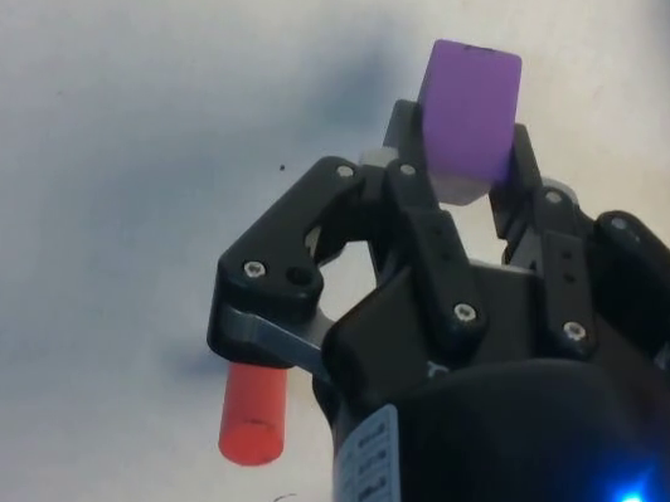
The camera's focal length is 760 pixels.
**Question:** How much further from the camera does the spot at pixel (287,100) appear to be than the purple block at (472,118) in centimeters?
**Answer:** 9.3

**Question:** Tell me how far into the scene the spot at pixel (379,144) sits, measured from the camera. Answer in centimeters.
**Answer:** 31.6

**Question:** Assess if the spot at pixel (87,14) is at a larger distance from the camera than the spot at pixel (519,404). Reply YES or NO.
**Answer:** YES.

